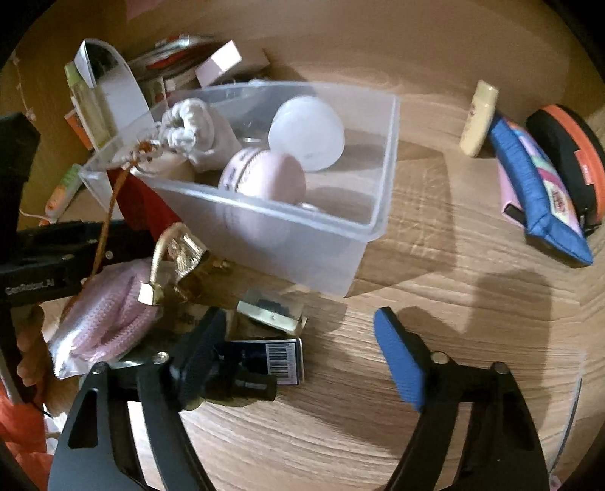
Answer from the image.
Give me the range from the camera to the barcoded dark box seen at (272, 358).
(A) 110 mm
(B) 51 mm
A
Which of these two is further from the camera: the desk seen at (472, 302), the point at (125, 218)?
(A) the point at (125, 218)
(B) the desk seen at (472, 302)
B
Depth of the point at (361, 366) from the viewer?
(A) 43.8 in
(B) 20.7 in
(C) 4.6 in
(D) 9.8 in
C
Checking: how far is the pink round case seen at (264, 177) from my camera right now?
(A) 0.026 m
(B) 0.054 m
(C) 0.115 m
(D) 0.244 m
C
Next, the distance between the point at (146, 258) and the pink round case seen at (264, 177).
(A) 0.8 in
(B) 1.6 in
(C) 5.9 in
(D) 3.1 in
D
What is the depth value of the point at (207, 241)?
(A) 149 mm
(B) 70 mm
A
